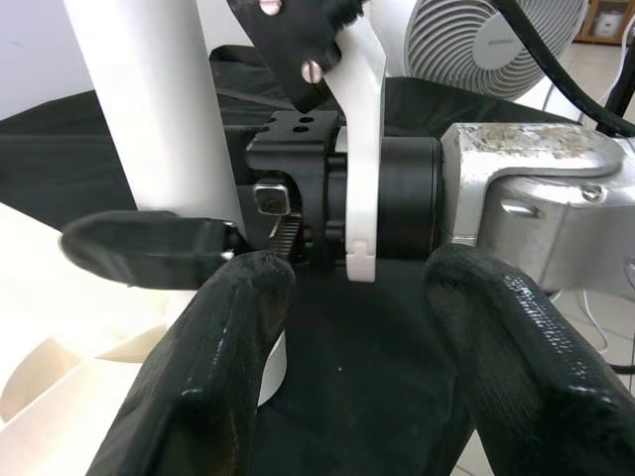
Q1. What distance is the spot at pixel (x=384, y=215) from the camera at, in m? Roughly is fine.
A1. 0.13 m

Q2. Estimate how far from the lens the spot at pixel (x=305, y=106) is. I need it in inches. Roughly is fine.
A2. 5 in

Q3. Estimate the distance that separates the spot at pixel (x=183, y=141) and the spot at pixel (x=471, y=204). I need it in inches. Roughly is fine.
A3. 4 in

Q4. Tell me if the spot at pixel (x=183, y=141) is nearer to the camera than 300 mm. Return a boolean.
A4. true

